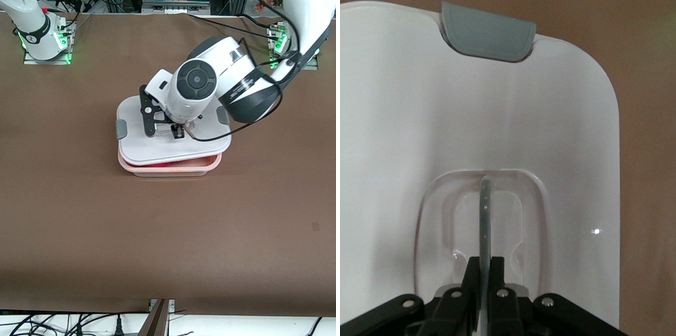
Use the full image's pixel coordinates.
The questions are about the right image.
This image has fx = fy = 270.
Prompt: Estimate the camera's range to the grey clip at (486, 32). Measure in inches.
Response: 7.6 in

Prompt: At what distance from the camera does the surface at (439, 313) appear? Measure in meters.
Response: 0.099 m

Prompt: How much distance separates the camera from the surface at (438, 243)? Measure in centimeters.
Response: 18.9 cm

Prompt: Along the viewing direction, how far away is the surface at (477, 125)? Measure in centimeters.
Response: 19.9 cm

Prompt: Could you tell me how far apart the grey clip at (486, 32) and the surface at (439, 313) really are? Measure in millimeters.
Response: 178 mm

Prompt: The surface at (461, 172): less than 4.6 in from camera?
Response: no

